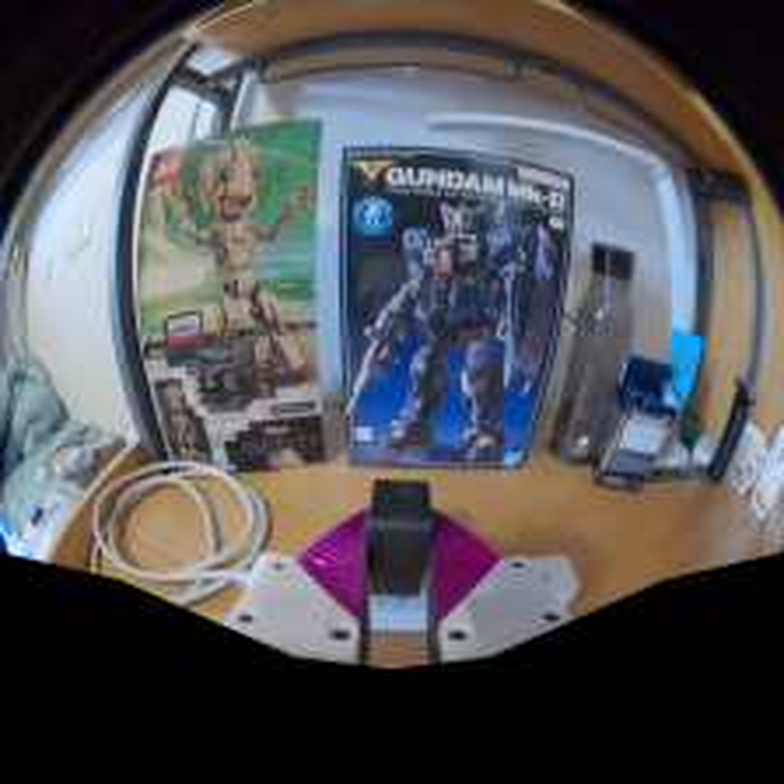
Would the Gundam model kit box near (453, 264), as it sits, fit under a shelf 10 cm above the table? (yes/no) no
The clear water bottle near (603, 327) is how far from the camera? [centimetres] around 25.1 cm
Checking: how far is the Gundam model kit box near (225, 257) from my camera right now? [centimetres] around 22.5 cm
